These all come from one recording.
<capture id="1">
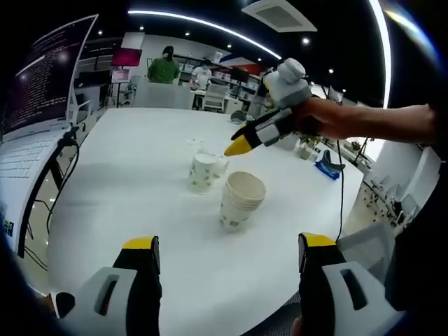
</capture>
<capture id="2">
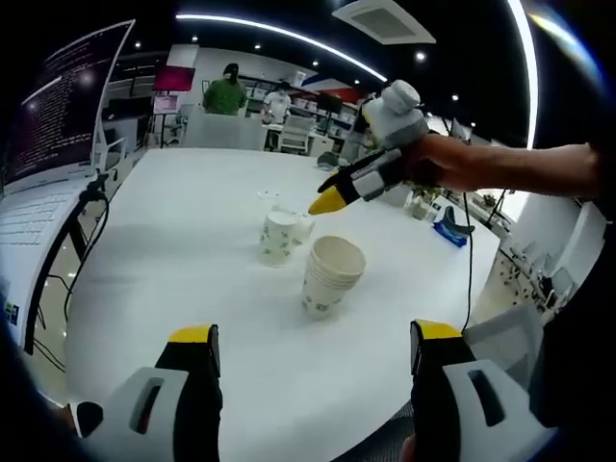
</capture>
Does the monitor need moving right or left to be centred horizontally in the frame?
right
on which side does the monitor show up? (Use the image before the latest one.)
left
